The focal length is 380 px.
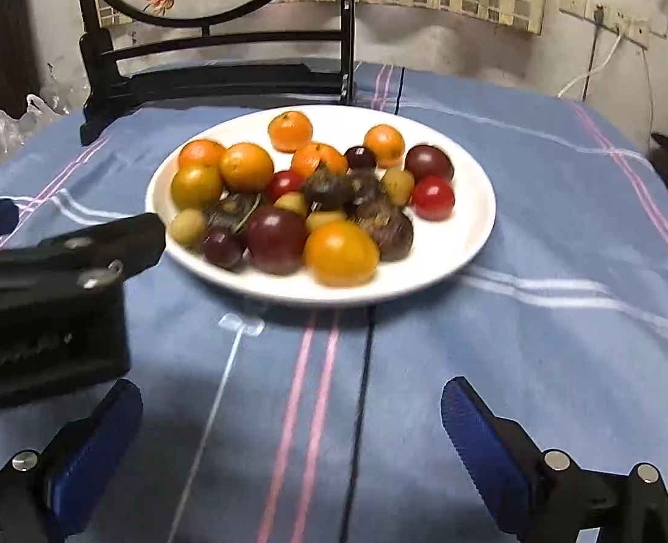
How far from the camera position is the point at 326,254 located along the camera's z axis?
0.658 feet

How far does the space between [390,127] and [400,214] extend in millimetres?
119

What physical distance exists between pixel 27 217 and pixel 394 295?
35.0 centimetres

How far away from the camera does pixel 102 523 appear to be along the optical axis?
118 mm

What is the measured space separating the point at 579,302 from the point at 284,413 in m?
0.203

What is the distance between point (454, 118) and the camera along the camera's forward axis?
43.2 centimetres

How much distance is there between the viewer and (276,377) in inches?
7.26

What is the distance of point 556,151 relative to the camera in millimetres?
392

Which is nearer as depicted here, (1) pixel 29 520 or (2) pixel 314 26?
(1) pixel 29 520

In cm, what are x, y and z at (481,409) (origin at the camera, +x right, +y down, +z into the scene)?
(4.2, 3.7, 9.3)

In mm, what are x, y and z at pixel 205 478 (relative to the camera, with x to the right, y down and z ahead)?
(-56, 94, 144)

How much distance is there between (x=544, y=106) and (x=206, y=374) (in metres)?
0.623

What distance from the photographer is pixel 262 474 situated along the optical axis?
0.486 ft

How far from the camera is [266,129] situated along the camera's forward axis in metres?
0.342

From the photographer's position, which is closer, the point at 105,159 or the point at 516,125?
the point at 105,159

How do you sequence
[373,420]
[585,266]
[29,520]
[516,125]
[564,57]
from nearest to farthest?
1. [29,520]
2. [373,420]
3. [585,266]
4. [516,125]
5. [564,57]

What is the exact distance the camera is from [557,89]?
2.929 ft

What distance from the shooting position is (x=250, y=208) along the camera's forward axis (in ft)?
0.762

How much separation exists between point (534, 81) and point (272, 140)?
3.227 feet

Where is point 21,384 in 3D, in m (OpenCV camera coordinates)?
(-0.053, 0.019, 0.045)

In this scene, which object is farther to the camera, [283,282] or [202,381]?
[283,282]

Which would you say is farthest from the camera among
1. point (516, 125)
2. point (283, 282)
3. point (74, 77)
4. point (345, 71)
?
point (74, 77)

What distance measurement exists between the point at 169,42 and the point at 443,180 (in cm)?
37.3
